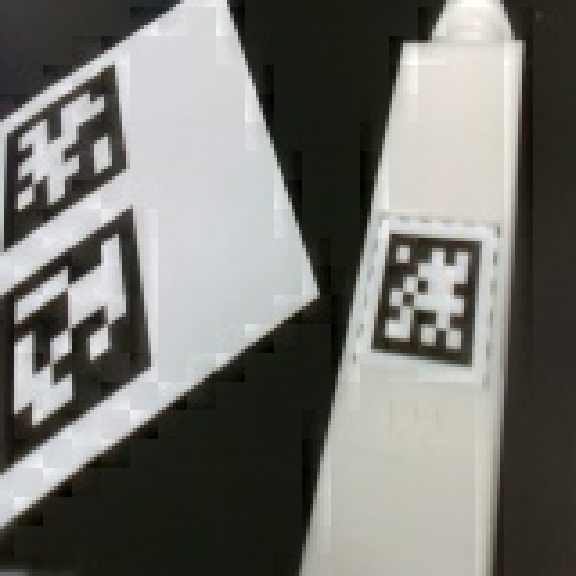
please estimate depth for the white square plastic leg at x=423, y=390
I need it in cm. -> 11.0 centimeters
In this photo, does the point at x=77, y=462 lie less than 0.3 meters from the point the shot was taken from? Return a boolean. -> true
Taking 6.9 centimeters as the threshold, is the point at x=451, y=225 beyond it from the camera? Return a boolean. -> true
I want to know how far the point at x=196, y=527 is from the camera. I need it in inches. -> 5.6 inches
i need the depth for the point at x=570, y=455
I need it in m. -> 0.128 meters
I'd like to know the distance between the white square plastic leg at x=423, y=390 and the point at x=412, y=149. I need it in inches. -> 1.8 inches
